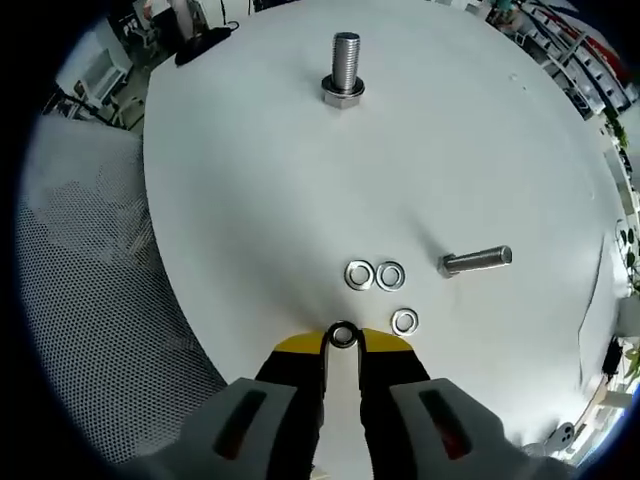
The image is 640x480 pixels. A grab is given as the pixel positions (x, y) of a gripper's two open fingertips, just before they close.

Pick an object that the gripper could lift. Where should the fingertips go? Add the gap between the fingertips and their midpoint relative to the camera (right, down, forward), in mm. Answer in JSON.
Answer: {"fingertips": [[461, 280], [483, 246]], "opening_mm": 26, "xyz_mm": [79, 14, 103]}

